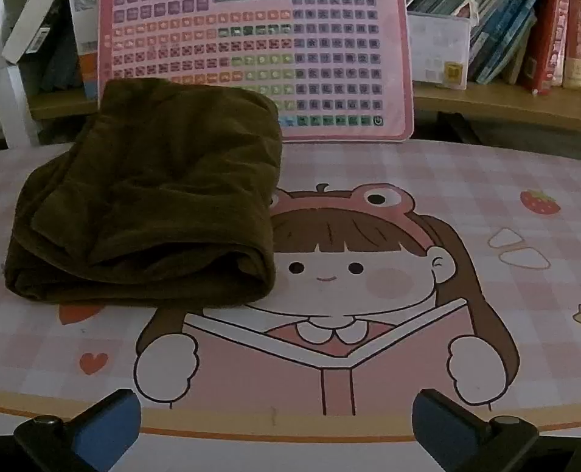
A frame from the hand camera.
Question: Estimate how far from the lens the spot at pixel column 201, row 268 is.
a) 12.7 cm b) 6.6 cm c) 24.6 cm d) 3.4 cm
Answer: c

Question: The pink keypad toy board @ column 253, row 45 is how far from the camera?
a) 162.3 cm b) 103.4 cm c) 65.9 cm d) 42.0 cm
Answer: d

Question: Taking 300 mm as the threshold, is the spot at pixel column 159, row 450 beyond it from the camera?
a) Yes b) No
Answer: b

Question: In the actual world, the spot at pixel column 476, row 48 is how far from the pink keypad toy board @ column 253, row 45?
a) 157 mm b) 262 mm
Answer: b

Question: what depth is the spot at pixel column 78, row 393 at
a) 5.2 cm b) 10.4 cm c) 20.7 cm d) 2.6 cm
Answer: c

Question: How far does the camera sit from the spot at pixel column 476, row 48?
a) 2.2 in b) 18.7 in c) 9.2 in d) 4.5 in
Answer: b

